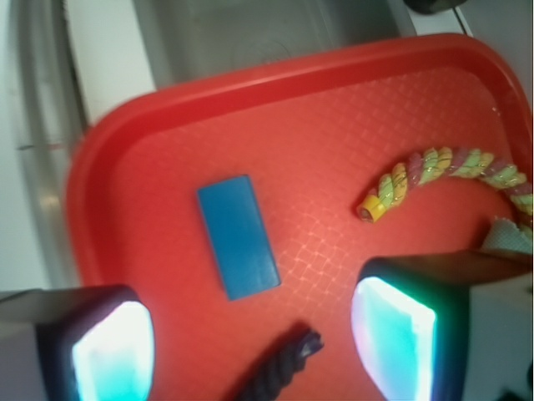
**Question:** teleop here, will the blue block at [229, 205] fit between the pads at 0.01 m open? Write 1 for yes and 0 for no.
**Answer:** 0

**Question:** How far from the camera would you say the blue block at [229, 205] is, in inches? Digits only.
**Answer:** 5.6

